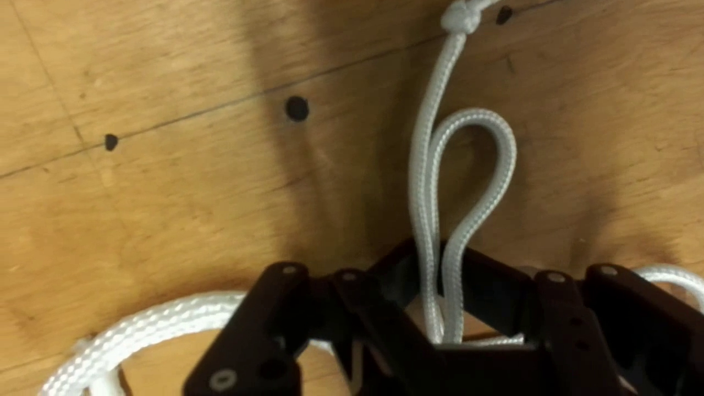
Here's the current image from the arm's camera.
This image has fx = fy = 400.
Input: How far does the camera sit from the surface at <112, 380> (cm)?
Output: 17.2 cm
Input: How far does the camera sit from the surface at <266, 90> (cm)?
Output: 14.4 cm
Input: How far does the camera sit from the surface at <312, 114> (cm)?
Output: 14.6 cm
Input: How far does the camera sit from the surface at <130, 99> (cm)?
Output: 14.5 cm
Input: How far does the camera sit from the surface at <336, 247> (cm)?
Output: 16.2 cm
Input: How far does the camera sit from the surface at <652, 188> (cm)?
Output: 15.4 cm
